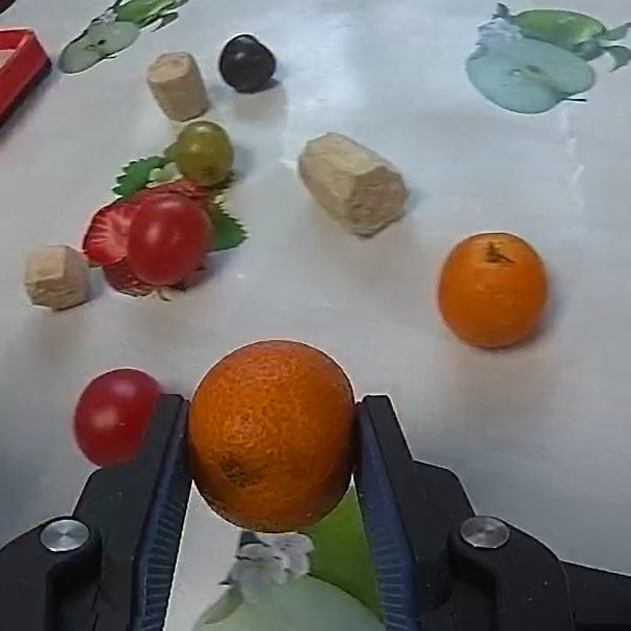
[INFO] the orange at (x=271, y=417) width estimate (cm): 3
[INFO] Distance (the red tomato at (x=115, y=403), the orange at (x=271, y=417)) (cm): 9
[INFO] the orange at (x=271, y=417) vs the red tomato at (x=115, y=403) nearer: orange
